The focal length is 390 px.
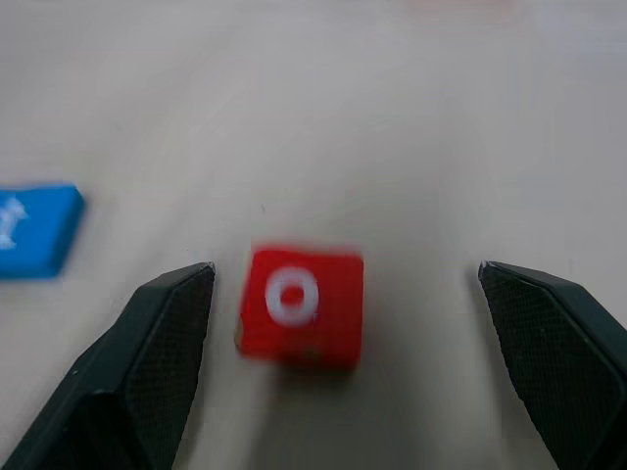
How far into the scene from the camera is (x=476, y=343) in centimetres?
9.8

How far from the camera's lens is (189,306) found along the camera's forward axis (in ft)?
0.265

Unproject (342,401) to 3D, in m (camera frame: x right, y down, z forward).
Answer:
(0.008, 0.039, 0.090)

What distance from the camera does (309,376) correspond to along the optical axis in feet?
0.307

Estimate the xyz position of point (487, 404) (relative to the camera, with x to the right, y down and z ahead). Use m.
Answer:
(0.042, 0.040, 0.089)

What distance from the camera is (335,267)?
0.313ft

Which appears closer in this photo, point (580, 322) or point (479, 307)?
point (580, 322)

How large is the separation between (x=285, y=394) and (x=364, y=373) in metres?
0.020

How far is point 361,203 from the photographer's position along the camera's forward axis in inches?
4.94

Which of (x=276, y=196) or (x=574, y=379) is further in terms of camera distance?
(x=276, y=196)

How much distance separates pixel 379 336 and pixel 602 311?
0.048 meters

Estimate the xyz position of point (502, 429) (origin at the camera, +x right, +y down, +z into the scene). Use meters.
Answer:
(0.043, 0.044, 0.086)

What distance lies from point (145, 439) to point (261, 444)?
0.030 m

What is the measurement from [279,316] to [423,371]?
0.038 meters

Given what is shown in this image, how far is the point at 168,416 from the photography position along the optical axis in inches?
2.78

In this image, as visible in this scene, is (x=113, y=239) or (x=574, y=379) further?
(x=113, y=239)

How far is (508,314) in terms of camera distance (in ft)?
0.283

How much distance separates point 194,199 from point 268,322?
5.6 centimetres

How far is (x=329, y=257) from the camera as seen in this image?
0.097 meters

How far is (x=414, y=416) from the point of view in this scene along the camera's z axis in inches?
3.47

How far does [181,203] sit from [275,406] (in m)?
0.069
